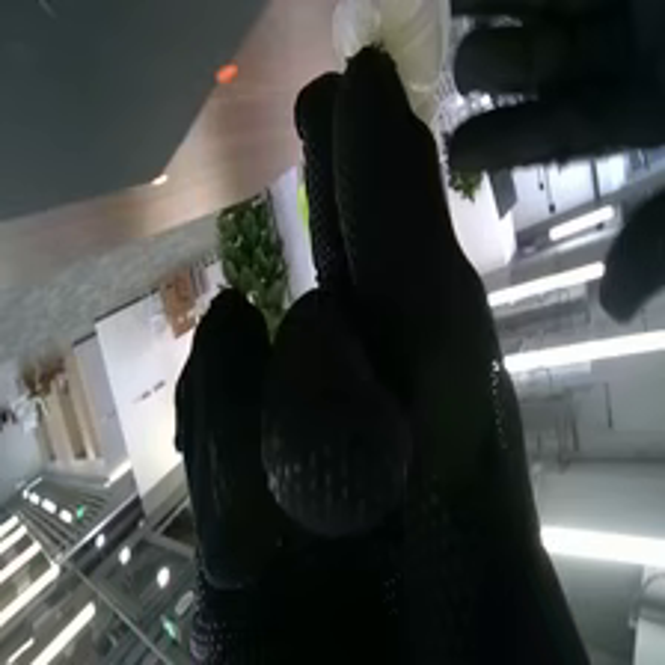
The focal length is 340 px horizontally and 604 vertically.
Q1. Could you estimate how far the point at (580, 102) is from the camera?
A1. It's about 19 centimetres away.

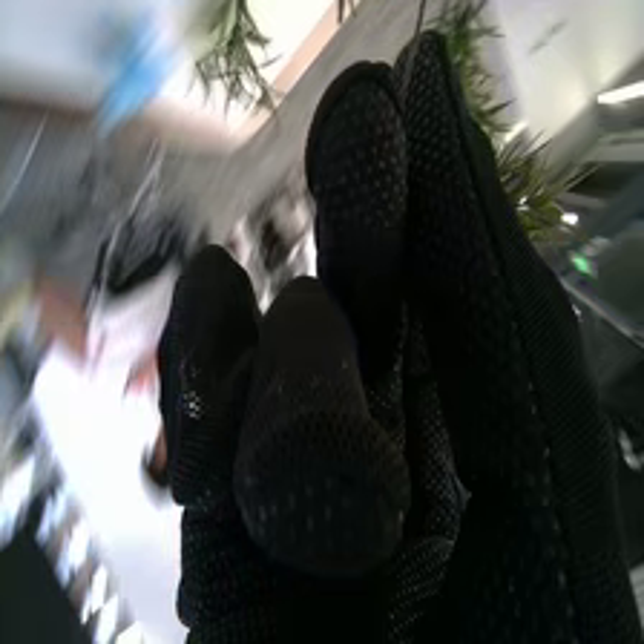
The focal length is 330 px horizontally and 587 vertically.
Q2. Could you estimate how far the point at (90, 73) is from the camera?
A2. It's about 22 centimetres away.

